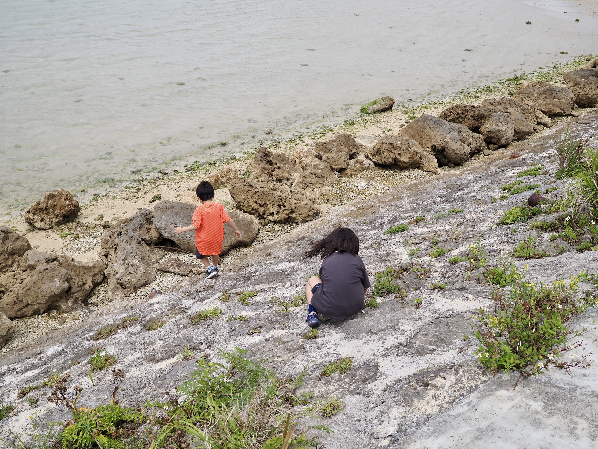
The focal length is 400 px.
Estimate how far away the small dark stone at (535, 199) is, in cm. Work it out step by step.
Opposite edges: (527, 204), (544, 196)
Real size: about 26.5 cm
Apparent size = sqrt((544 - 527)^2 + (204 - 196)^2) = 19 px
Distance from the camera = focal length * real size / apparent size = 400 * 26.5 / 19 = 557.9 cm
